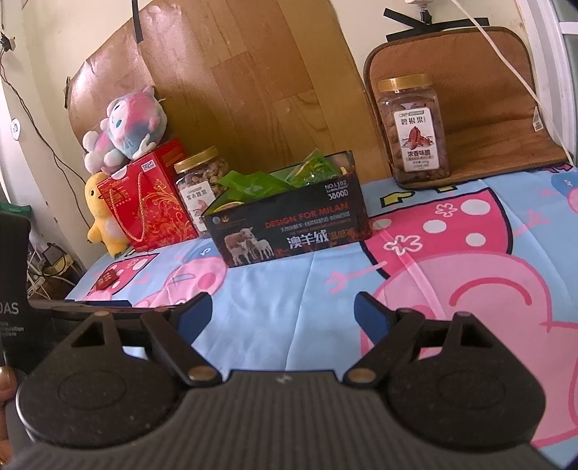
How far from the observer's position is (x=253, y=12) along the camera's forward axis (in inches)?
14.98

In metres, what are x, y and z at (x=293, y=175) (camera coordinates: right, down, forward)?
(0.019, -0.087, 0.415)

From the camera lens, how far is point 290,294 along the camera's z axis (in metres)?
0.28

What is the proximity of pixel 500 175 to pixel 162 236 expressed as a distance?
647mm

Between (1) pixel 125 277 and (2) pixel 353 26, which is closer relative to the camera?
(2) pixel 353 26

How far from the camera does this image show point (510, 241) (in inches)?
7.94

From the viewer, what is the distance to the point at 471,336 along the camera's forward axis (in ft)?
0.23

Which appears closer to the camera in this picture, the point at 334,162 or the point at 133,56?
the point at 334,162

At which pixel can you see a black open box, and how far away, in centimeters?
[289, 227], 32.2 centimeters

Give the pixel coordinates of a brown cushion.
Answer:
(480,108)

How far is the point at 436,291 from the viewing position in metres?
0.20

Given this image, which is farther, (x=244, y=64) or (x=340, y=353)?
(x=244, y=64)

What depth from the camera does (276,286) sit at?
299mm

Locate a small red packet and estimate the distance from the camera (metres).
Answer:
(108, 279), 0.497 metres

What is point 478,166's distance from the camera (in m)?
0.34

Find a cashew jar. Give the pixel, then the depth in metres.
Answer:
(200, 188), 0.454 metres

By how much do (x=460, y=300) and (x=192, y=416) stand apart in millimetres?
221

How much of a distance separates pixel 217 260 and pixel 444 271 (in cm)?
31.4

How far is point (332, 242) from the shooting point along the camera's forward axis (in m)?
0.32

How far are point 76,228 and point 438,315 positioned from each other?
0.98 metres

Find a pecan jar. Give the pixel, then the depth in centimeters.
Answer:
(415,130), 34.6 centimeters

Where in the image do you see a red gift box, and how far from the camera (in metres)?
(148, 202), 0.502 metres

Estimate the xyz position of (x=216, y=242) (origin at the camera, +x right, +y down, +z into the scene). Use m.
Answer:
(-0.087, 0.014, 0.354)
